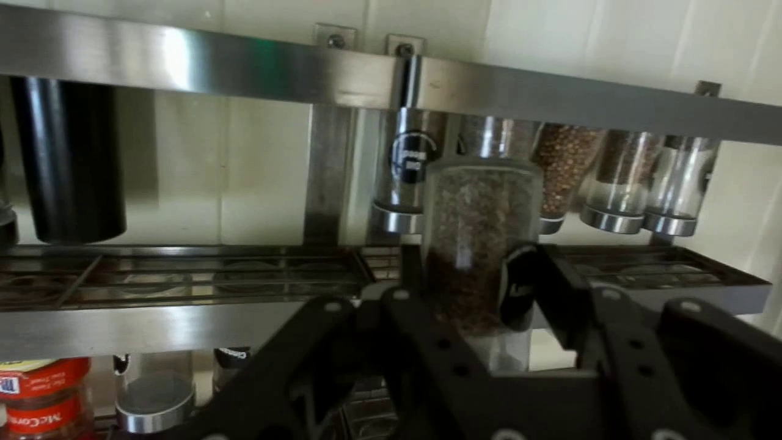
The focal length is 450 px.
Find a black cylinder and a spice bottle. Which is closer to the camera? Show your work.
Black cylinder: at (66, 121), depth ≈ 19.6 cm
Spice bottle: at (612, 211), depth ≈ 33.3 cm
Depths: 19.6 < 33.3
Closer to the camera: black cylinder
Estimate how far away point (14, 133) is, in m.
0.208
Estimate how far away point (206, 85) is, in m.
0.187
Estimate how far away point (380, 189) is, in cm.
27.6
